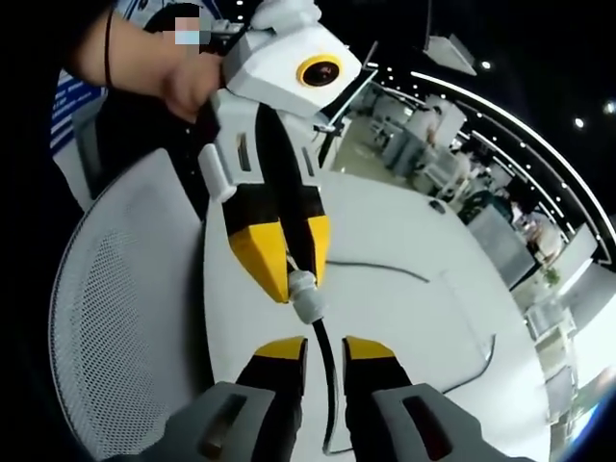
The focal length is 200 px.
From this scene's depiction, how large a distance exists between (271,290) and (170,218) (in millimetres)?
255

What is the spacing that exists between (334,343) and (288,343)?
21.8 cm

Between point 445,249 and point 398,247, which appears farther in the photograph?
point 445,249

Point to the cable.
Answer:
(329,371)

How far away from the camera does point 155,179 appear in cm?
21.2

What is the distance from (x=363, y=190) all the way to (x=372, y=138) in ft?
14.32

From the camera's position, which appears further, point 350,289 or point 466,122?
point 466,122

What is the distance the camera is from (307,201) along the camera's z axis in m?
0.14

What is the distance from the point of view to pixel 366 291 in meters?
0.37

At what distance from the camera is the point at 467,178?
2.58m

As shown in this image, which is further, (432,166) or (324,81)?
(432,166)

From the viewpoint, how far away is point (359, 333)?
0.30 metres

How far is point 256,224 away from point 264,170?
0.115 feet

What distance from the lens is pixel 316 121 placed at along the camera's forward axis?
55.2 cm

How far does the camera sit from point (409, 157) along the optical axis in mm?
3103

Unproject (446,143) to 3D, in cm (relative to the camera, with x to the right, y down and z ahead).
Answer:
(283.5, -209.8, 346.3)

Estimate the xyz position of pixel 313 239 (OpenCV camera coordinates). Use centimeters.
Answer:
(-0.2, 0.0, 13.3)

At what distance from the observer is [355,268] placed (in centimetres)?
40.4
